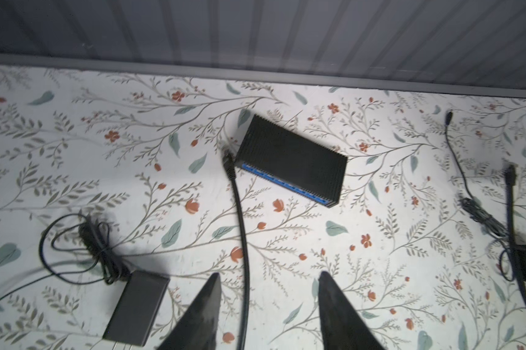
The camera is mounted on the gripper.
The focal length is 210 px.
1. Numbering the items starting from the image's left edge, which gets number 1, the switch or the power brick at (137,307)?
The power brick.
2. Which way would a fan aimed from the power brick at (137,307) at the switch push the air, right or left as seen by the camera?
Right.
